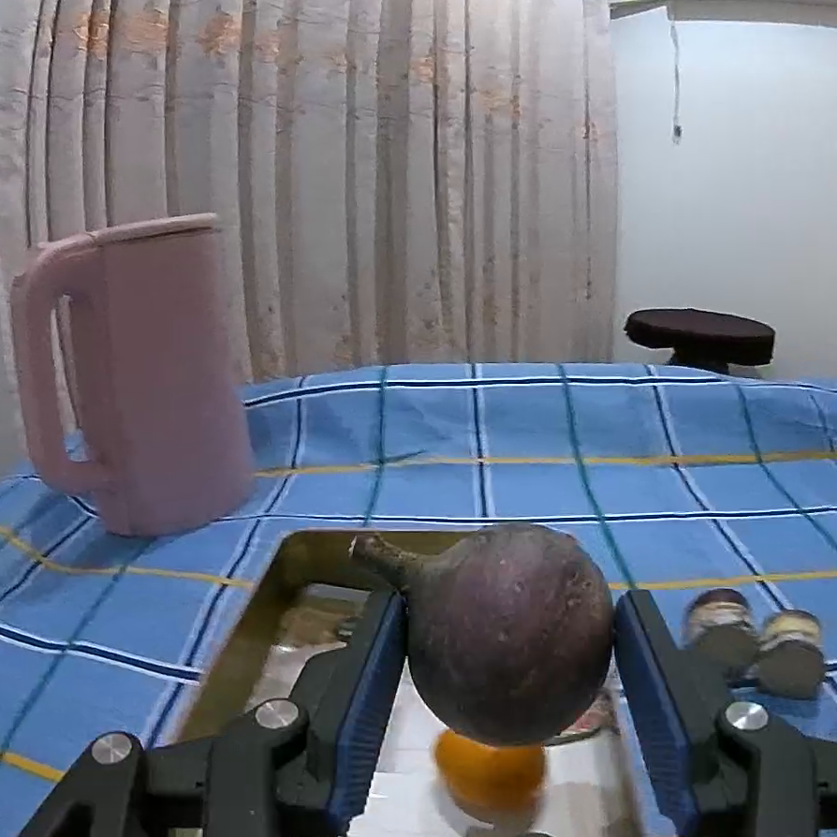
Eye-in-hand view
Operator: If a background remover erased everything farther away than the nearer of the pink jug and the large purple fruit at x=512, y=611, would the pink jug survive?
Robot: no
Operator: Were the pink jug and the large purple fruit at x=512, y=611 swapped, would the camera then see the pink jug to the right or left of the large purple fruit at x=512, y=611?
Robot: right
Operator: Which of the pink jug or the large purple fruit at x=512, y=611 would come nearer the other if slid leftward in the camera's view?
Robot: the large purple fruit
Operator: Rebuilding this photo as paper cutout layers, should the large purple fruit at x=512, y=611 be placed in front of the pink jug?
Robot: yes
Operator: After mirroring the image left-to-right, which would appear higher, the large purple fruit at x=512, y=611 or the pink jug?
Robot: the pink jug
